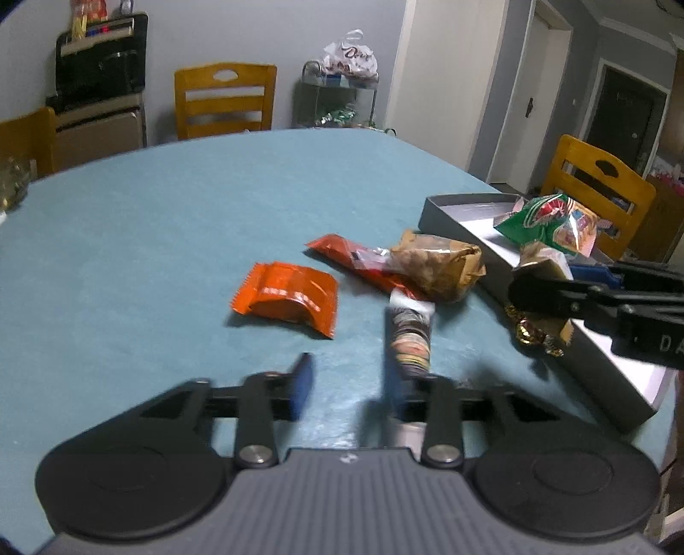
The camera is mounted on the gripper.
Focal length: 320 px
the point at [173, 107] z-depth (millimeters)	1076
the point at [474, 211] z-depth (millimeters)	383
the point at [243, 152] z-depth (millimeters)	500
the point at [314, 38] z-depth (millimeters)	1191
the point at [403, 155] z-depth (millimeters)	599
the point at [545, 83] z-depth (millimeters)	2378
